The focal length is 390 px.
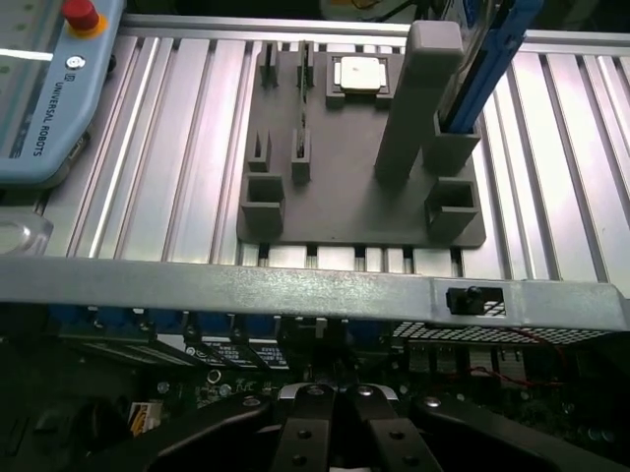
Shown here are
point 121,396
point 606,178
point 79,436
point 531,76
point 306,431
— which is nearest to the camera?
point 306,431

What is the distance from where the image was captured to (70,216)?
331 mm

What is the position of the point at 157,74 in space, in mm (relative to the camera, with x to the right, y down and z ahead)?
(-163, -174, 401)

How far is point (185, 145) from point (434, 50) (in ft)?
0.795

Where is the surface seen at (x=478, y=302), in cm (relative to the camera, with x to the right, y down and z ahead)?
(5.6, 2.1, 13.1)

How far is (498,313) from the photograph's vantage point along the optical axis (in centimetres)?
13.0

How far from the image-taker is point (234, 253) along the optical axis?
0.322 meters

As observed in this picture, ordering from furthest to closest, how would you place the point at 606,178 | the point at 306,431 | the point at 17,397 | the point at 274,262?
the point at 606,178
the point at 274,262
the point at 17,397
the point at 306,431

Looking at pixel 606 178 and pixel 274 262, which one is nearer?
pixel 274 262

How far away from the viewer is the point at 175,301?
130 mm

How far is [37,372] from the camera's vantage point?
0.165 metres

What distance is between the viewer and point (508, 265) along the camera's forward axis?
31.8 cm

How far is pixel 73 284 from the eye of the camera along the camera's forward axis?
132mm

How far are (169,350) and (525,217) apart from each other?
0.304m

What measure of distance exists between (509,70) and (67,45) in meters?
0.456

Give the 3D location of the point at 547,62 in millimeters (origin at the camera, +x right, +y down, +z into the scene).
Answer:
(255, -195, 418)

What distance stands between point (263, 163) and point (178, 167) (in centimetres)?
8.8

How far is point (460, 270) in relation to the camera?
321mm

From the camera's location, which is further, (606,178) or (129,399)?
(606,178)

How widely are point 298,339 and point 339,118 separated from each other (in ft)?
0.858

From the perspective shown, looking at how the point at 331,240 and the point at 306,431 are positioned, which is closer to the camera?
the point at 306,431

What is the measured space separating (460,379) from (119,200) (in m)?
0.310

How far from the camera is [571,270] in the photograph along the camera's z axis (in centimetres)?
31.7
